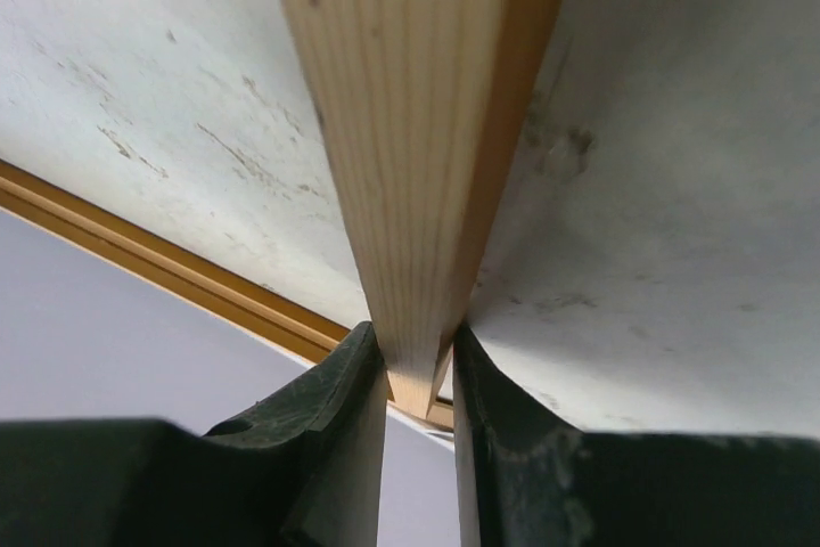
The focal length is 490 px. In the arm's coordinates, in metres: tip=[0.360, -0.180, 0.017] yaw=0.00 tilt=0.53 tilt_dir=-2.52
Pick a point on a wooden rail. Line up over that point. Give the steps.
Wooden rail: pixel (423, 171)
Going straight down, the gripper lands at: (430, 312)
Error right in the picture ~ 0.007 m
Error up in the picture ~ 0.096 m
Picture right, in the arm's axes = (cos(yaw), sin(yaw)) = (cos(0.00), sin(0.00)) = (1.000, 0.000)
Picture up, in the arm's axes = (-sin(yaw), cos(yaw)) = (0.000, 1.000)
Move = error right * picture right + error up * picture up = 0.007 * (1.000, 0.000) + 0.096 * (0.000, 1.000) = (0.007, 0.096) m
New position = tip + move = (0.360, -0.180) + (0.007, 0.096) = (0.367, -0.084) m
Length of the move = sqrt(0.007**2 + 0.096**2) = 0.096 m
Lined up to begin with (within 0.02 m)? 0.096 >= 0.02, so no
